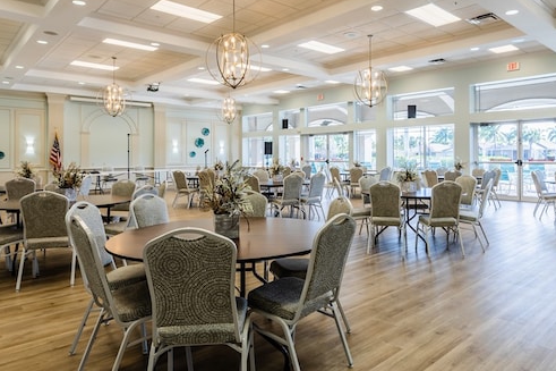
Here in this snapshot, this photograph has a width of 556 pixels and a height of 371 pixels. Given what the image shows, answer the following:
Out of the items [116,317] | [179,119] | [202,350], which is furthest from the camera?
[179,119]

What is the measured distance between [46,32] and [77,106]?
811 cm

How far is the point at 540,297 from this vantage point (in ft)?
12.3

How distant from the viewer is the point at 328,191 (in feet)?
46.7

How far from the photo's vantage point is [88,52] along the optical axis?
10515 mm

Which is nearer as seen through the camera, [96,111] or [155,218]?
[155,218]

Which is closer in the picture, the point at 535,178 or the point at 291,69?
the point at 535,178

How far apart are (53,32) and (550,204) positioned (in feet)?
38.5

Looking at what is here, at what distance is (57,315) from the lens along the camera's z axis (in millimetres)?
3588

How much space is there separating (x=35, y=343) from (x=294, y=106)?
1454cm

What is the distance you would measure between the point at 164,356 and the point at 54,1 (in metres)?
5.89

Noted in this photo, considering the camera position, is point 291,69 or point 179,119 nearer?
point 291,69

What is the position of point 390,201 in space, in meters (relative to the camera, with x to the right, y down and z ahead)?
(1.50, 0.21, 5.62)

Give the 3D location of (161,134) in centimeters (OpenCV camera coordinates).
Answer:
(-458, -200, 1710)

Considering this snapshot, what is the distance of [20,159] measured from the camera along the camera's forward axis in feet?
47.7

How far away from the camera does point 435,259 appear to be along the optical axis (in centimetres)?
527

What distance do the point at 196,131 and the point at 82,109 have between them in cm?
458

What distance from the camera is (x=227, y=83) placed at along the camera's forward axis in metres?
6.28

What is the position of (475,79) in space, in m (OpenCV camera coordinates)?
(5.47, -2.92, 11.61)

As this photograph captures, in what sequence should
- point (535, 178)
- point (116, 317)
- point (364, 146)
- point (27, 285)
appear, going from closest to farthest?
point (116, 317) → point (27, 285) → point (535, 178) → point (364, 146)

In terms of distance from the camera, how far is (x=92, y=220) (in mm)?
3106

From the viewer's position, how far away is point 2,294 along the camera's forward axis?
13.7 feet

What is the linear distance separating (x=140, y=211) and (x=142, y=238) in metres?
0.86
